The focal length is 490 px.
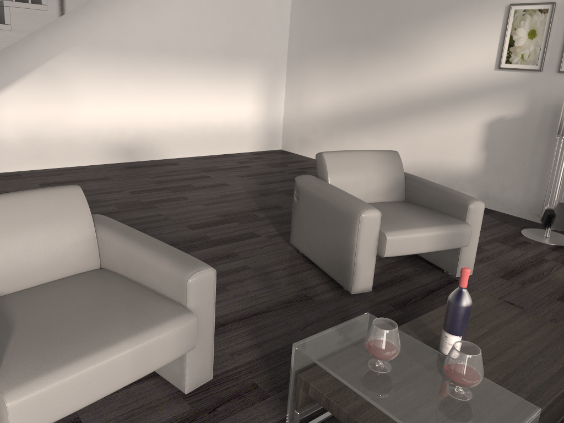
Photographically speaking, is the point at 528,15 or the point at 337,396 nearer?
the point at 337,396

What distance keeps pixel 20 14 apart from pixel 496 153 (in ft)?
14.3

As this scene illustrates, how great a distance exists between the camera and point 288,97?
6.98 m

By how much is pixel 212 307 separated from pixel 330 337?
462 mm

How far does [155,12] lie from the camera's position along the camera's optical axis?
554 centimetres

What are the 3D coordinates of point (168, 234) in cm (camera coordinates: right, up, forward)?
(-84, -31, 360)

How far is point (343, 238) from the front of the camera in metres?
2.81

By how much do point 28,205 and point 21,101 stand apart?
3507 mm

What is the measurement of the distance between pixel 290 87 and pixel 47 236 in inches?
211

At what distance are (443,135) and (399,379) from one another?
4.04 m

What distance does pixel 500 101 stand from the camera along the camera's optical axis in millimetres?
4657

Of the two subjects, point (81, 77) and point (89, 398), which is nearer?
point (89, 398)

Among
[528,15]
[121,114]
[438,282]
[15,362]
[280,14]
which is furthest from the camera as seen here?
[280,14]

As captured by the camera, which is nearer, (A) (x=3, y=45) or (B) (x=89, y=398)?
(B) (x=89, y=398)

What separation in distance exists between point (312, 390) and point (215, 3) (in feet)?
17.6

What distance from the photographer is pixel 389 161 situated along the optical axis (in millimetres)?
3478

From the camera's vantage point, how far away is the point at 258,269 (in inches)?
122

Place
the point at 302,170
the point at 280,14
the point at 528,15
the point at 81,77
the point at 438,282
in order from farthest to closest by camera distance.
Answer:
the point at 280,14
the point at 302,170
the point at 81,77
the point at 528,15
the point at 438,282

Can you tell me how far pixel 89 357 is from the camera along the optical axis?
1449 millimetres

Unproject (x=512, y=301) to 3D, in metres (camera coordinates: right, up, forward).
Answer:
(1.38, -0.65, 2.92)

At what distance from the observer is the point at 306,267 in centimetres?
319

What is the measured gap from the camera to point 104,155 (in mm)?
5572

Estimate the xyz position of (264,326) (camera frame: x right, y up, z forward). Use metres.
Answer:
(-0.09, -0.67, 2.46)
